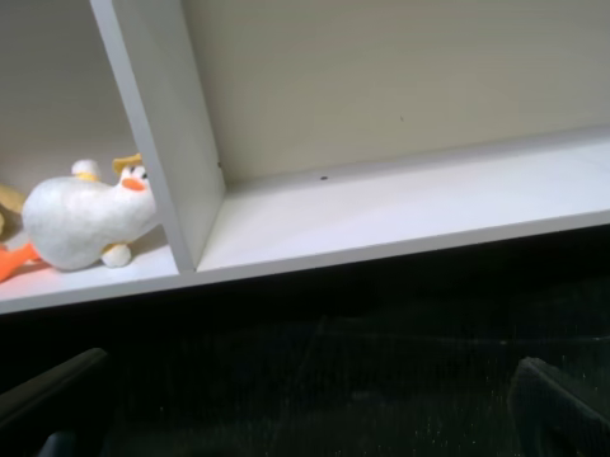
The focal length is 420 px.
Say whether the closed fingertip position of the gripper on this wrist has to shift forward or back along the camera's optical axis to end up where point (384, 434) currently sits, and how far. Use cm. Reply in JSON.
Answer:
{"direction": "forward", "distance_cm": 17.0}

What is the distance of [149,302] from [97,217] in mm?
146

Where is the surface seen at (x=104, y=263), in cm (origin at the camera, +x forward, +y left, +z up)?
(35.5, 17.0, -3.0)

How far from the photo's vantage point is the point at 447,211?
1.135 feet

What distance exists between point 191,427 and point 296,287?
17.0cm

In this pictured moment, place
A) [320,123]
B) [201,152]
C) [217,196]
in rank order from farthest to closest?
1. [320,123]
2. [217,196]
3. [201,152]

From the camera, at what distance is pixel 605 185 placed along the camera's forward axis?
34.4 centimetres

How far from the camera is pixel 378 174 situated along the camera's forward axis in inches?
17.54

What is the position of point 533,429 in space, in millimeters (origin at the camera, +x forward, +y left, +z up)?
(85, -48, -42)

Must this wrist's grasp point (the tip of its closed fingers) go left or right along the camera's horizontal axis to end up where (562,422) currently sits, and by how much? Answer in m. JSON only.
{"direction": "right", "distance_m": 0.045}

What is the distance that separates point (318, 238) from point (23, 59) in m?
0.344

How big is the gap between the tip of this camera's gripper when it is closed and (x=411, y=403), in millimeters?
221

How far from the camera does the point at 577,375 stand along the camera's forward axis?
280mm

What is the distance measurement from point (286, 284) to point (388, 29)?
0.930 ft

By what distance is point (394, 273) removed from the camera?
0.423 meters

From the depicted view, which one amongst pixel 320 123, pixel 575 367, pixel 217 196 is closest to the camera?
pixel 575 367

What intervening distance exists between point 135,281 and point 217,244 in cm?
7.0

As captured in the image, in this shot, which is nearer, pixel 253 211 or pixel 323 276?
pixel 253 211

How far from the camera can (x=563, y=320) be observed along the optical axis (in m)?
0.326

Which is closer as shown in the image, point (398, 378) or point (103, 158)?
point (398, 378)

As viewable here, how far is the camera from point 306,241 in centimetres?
33.5

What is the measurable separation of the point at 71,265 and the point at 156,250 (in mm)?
69

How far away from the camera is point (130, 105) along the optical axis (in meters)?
0.269

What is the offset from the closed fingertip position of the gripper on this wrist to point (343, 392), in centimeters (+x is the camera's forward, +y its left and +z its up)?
(20.6, -2.6, -9.0)

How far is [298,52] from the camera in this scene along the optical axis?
0.430m

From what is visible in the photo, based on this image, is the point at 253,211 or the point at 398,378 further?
the point at 253,211

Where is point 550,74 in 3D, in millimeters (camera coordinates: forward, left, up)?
(454, -272, 171)
